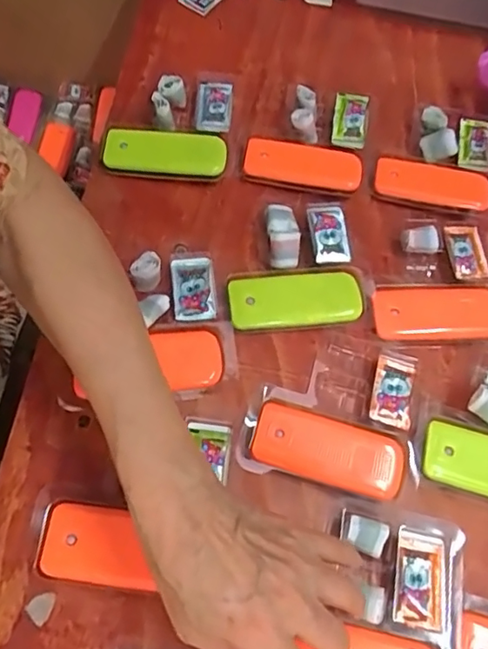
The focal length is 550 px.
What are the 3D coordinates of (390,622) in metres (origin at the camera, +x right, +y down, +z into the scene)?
(0.091, 0.185, 0.344)

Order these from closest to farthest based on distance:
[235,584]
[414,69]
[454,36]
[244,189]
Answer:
[235,584] → [244,189] → [414,69] → [454,36]

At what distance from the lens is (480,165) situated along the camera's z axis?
530 millimetres

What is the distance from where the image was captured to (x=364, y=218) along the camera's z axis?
0.498m

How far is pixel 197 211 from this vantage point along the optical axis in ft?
1.593

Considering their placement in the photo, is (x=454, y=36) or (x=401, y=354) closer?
(x=401, y=354)

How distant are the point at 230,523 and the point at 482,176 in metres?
0.405

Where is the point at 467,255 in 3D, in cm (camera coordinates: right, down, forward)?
(19.3, -5.9, 48.1)

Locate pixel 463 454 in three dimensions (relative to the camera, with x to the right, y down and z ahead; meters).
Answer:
(0.157, 0.093, 0.398)

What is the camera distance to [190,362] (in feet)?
1.332

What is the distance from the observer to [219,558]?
0.271m

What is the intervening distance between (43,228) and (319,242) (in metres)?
0.242

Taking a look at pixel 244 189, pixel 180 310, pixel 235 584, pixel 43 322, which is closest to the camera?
pixel 235 584

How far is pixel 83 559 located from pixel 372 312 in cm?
27.8

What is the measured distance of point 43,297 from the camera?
297 millimetres

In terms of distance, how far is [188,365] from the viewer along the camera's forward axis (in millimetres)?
405

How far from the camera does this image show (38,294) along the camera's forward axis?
0.298 meters

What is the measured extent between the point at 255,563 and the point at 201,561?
0.027m

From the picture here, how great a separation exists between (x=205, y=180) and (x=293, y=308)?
0.145 metres

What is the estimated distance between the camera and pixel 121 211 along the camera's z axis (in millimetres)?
470

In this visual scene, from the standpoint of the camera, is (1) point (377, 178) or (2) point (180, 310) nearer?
(2) point (180, 310)

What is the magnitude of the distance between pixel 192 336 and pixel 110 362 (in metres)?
0.125

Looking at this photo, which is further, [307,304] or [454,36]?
[454,36]
